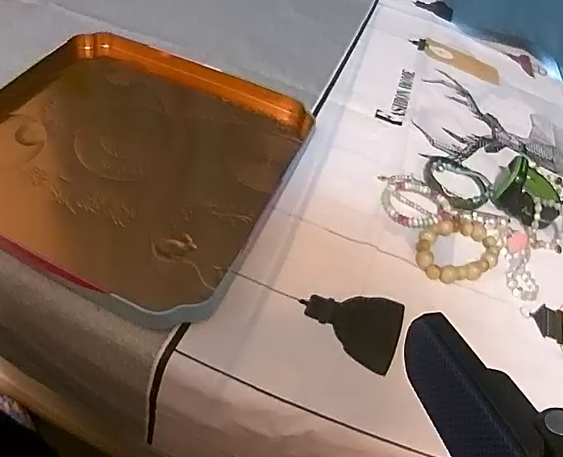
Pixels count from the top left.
How far is the empty copper tray located at (277, 107) from me, looking through this camera? Report lengths in meters. Leave out the unit. -> 0.427
